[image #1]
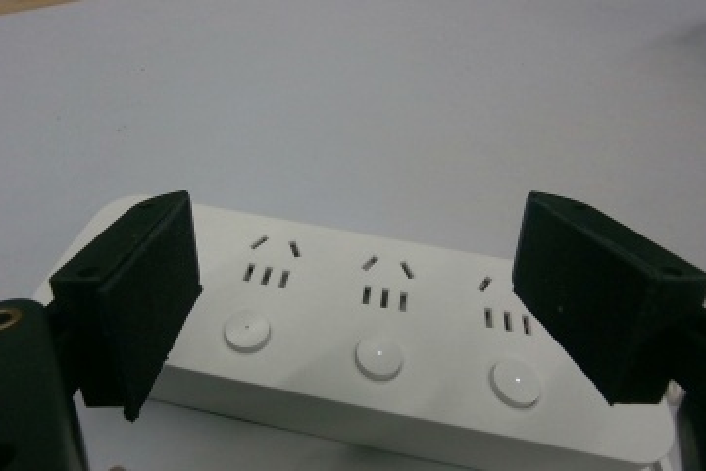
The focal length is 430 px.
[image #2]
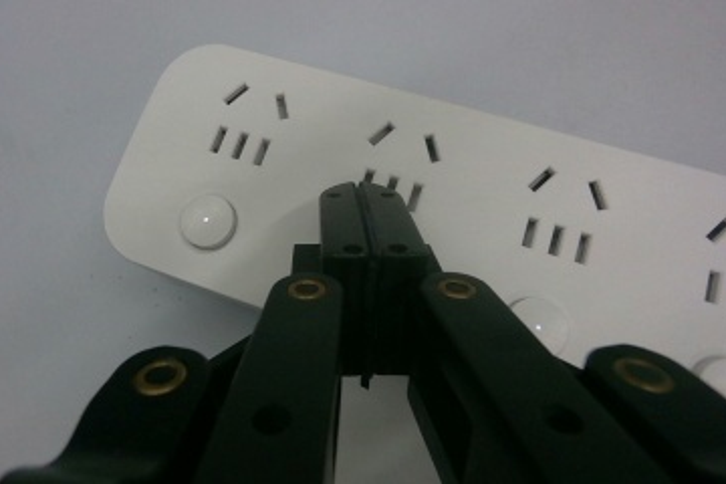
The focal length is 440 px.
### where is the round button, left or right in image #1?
right

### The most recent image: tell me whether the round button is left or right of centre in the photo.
left

